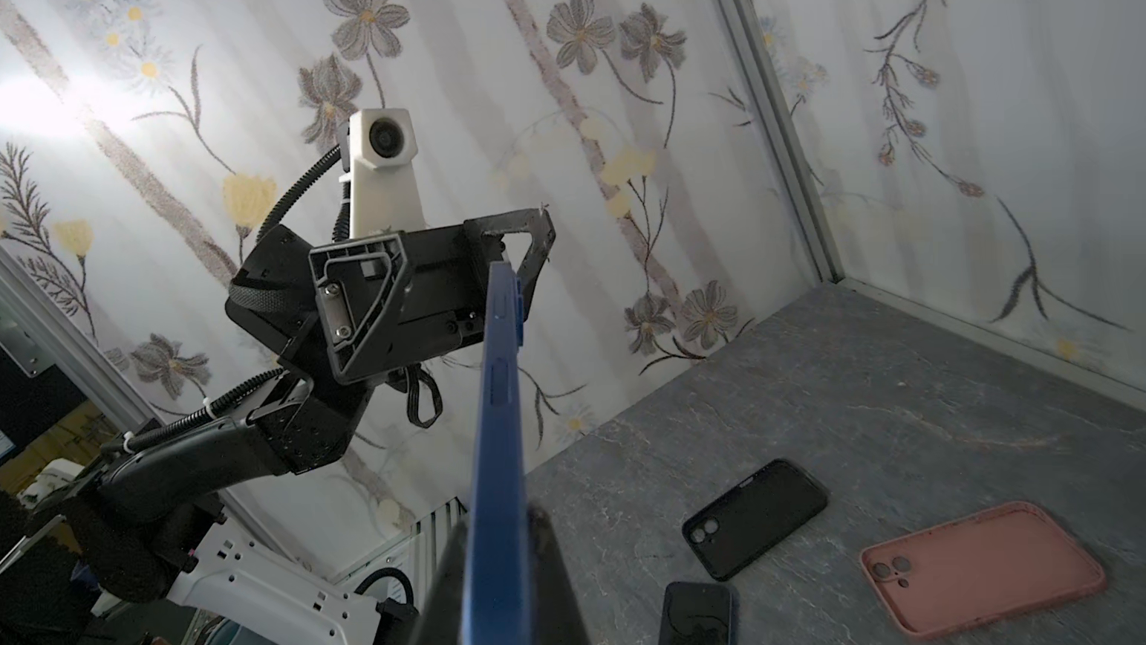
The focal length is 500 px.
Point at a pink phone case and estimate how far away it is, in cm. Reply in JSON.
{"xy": [983, 566], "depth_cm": 42.9}
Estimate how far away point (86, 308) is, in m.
0.707
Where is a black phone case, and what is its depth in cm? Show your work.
Position in the image: (757, 516)
Edge pixels: (697, 557), (811, 476)
Span in the image = √((811 - 697)² + (557 - 476)²) = 140 px
Real span ≈ 15.5 cm
Distance from the camera = focal length × real span / span in the image = 500 × 15.5 / 140 = 55.4 cm
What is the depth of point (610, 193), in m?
0.783
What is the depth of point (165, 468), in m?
0.395
